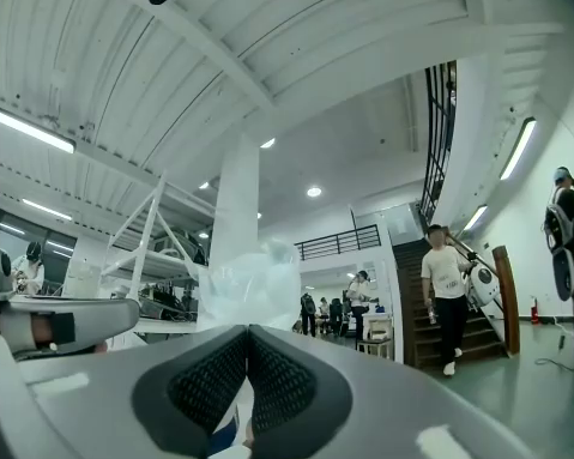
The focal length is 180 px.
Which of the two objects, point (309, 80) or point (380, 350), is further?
point (380, 350)

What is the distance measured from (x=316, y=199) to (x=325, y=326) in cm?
445.7

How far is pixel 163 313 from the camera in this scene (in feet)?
3.567

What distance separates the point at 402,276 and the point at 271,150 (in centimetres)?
459.7

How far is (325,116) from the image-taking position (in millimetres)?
4326

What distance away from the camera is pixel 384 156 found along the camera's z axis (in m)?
5.662

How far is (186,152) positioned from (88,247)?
174.91 inches

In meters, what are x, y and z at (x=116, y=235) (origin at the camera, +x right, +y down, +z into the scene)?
(-1.903, 0.049, 1.498)

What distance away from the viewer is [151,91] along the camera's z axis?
114.0cm

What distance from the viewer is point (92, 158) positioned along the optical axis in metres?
1.368

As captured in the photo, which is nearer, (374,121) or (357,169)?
(374,121)

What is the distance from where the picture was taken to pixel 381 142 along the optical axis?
16.764ft

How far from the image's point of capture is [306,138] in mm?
4901

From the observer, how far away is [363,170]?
6.014 meters

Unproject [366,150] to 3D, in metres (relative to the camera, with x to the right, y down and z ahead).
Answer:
(2.522, -2.449, 5.407)

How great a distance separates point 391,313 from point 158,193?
292.5 centimetres

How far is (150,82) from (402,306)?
3554 millimetres

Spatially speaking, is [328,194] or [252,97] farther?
[328,194]

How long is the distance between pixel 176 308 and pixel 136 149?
1.966 m

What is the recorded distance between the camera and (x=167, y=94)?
121.5 cm

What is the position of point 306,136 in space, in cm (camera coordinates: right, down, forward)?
(59.3, -259.1, 482.8)

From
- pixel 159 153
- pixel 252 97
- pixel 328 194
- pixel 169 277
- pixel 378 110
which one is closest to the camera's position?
pixel 252 97

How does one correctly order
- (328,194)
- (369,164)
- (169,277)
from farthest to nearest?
(328,194)
(369,164)
(169,277)
